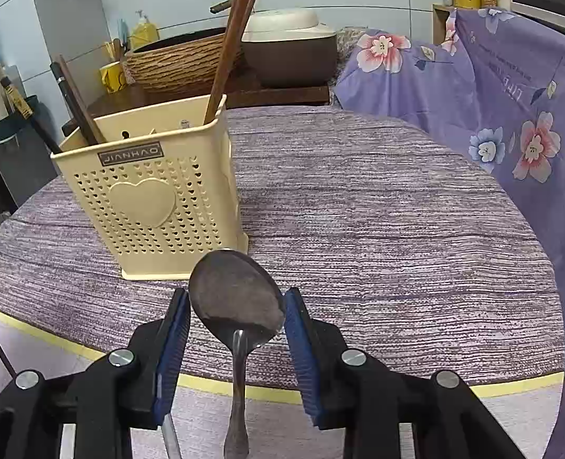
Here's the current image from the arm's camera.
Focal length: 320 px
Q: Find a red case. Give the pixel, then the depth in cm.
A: I don't see the red case anywhere in the frame.
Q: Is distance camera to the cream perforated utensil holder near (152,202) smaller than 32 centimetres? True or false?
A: True
